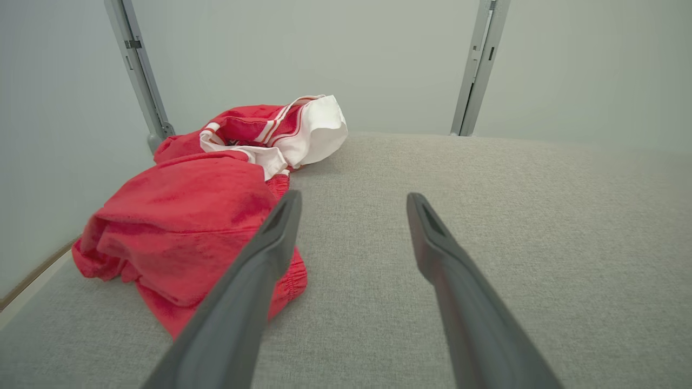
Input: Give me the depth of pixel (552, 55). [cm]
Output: It's roughly 72.4 centimeters from the lens.
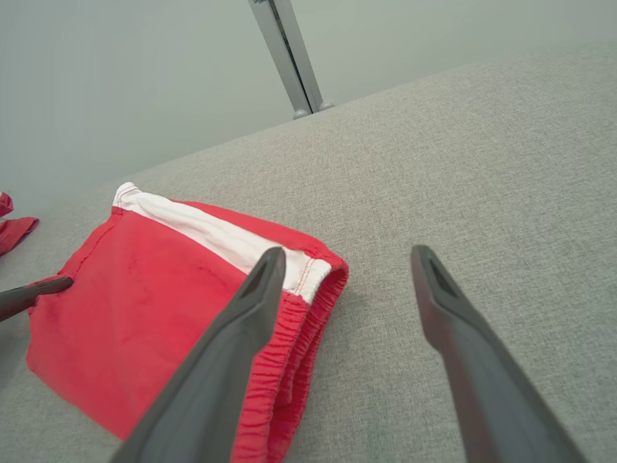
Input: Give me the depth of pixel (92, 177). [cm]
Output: It's roughly 90.6 centimeters from the lens.
